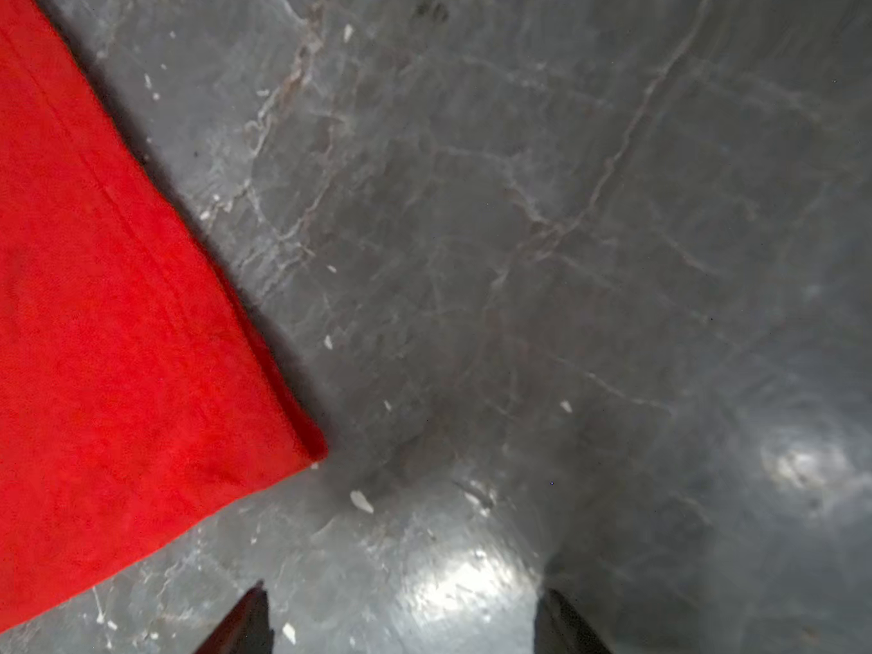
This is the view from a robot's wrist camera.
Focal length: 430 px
Should the gripper go up or down in the onboard camera view so it's aimed squarely at the red cloth located at <51, 397>? Tell me briefly.
Shift up.
So is the red cloth located at <51, 397> left of the fingers, or right of them? Tell me briefly.
From what I can see, left.
The red cloth located at <51, 397> — how far ahead of the fingertips along the approach axis? Tell me briefly.
Close to 6 cm.
